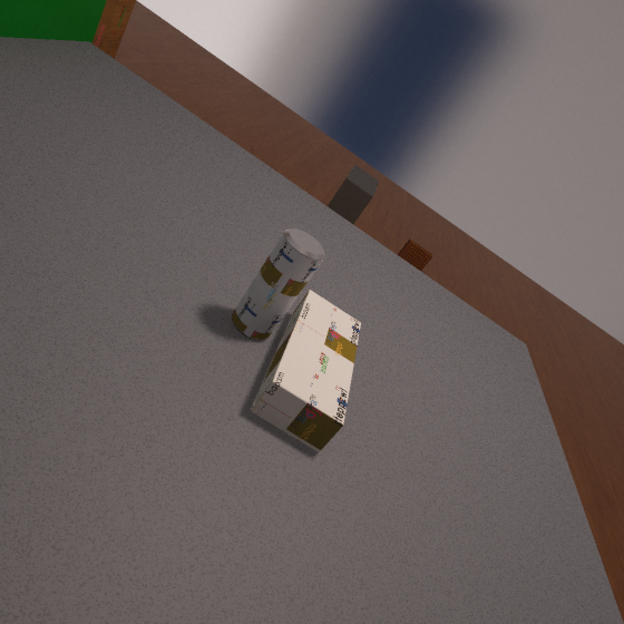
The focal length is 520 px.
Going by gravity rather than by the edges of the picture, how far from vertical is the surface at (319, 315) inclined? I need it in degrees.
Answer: 90 deg.
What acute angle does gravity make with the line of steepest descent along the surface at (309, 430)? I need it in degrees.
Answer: 0 deg.
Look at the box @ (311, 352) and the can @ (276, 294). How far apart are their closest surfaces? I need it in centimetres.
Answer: 1.5 cm.
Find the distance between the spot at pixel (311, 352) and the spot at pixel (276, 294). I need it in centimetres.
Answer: 7.5 cm.
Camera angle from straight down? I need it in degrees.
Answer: 63 deg.
